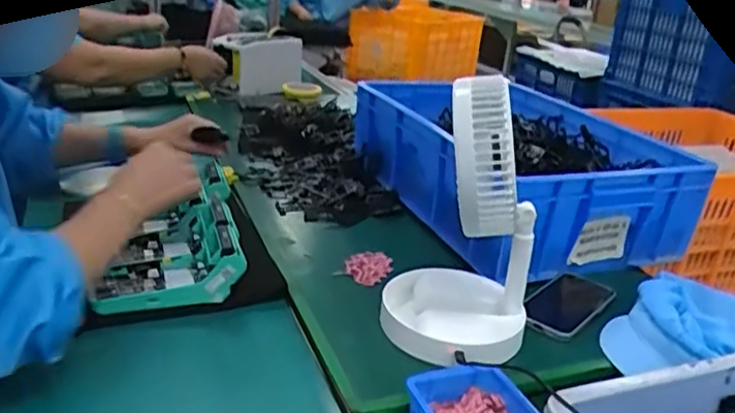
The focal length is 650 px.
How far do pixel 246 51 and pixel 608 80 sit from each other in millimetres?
1021

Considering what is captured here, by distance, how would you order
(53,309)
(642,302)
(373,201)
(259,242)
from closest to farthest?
(53,309) < (642,302) < (259,242) < (373,201)

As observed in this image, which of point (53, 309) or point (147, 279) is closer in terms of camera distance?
point (53, 309)

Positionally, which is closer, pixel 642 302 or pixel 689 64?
pixel 642 302

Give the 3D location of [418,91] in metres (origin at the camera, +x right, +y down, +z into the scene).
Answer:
(0.087, -0.197, 1.109)

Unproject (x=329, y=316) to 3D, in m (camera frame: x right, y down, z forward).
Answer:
(-0.044, 0.129, 0.762)

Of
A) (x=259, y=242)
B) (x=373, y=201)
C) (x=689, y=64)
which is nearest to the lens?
(x=259, y=242)

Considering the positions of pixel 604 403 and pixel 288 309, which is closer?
pixel 604 403

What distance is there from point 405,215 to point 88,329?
453 mm

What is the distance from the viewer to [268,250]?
0.828 meters

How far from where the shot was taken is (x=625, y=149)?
36.97 inches

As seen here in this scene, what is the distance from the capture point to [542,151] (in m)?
0.989

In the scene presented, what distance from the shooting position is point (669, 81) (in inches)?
60.20

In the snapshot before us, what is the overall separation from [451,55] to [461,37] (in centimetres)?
7.9

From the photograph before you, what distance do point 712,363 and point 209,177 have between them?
0.603m

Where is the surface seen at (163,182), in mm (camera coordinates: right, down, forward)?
(-231, -27, 734)

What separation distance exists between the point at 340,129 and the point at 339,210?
0.824 feet

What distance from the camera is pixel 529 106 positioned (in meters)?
1.065

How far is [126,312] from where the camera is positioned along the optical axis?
696 millimetres

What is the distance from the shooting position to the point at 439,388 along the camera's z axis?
596 millimetres

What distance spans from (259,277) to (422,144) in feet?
1.011

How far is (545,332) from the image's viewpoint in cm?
71.6

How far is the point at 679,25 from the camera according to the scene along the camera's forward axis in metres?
1.481
